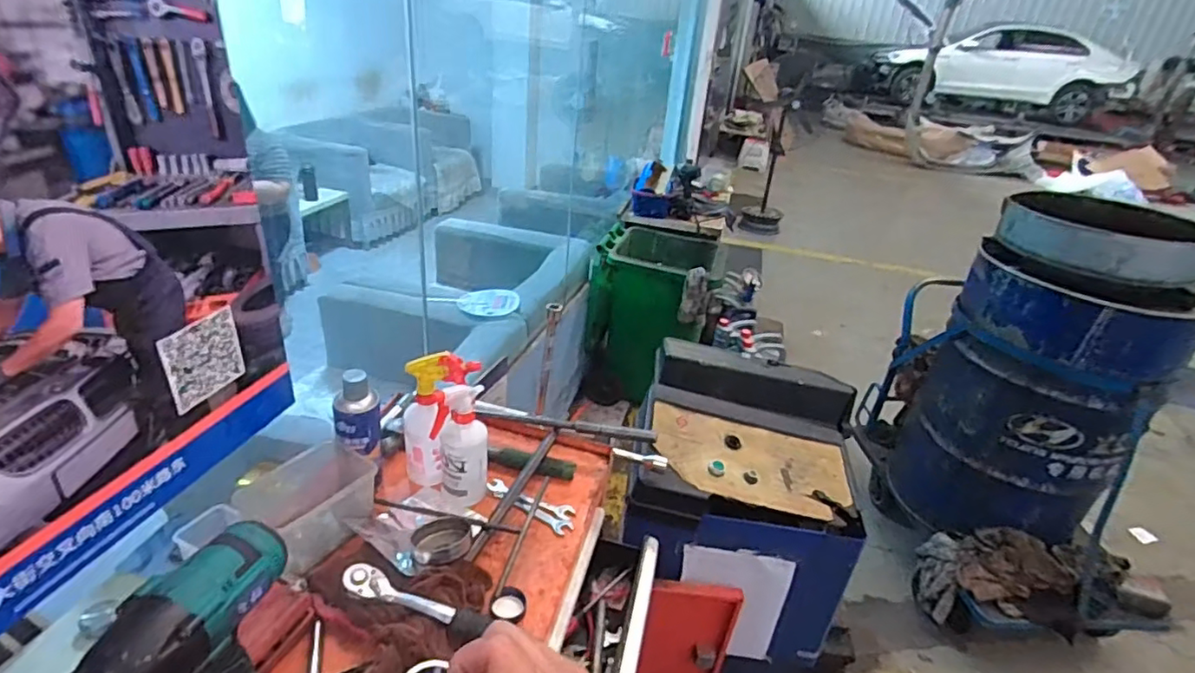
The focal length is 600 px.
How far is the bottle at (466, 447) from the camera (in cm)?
88.5
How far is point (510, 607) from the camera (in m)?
0.773
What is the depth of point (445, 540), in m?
0.817
